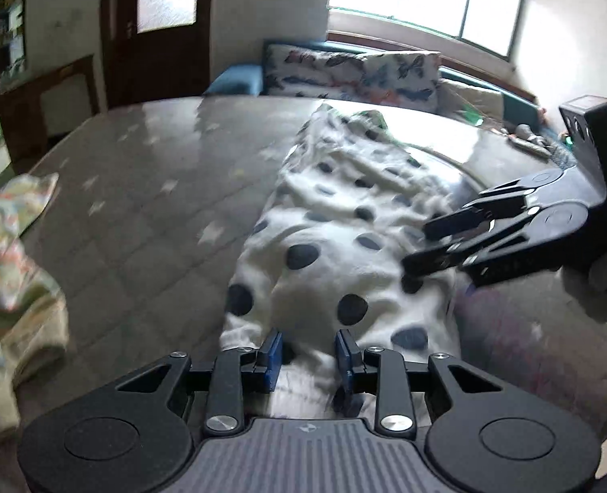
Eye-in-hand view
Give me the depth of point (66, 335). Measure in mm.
Maybe 162 mm.
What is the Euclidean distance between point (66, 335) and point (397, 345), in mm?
About 227 mm, straight-line.
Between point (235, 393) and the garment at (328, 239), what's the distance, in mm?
I get 139 mm.
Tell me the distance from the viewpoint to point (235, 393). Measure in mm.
Roughly 73 mm from the viewpoint.
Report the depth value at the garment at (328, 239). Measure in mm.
It's roughly 200 mm from the lens.
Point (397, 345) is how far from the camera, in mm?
Its depth is about 155 mm.
